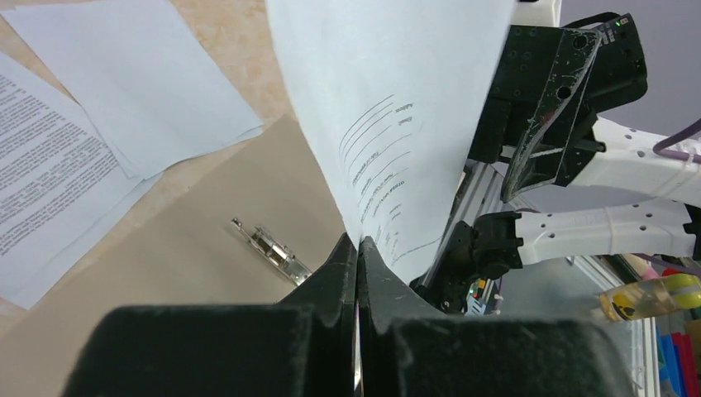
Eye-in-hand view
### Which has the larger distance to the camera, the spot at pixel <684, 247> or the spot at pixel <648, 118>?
the spot at pixel <648, 118>

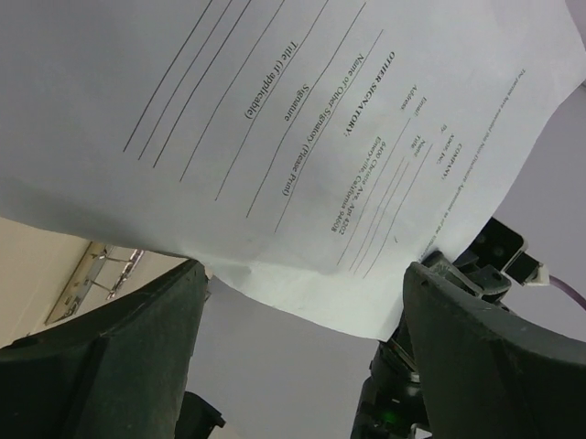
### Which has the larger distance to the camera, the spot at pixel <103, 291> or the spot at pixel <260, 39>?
the spot at pixel <103, 291>

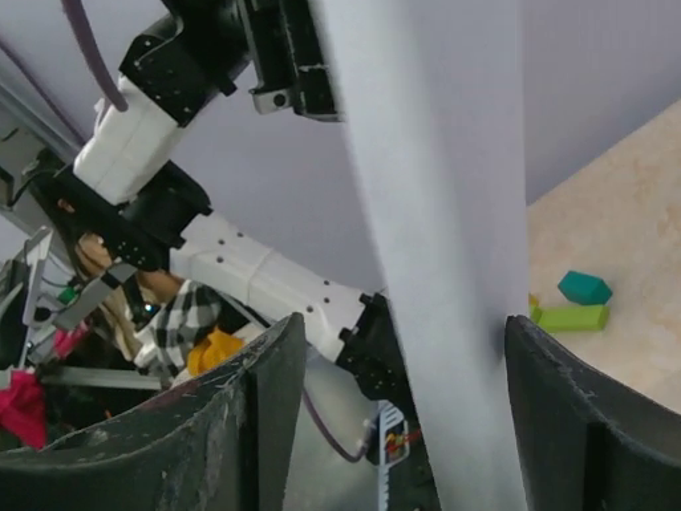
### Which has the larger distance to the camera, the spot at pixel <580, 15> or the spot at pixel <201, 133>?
the spot at pixel <201, 133>

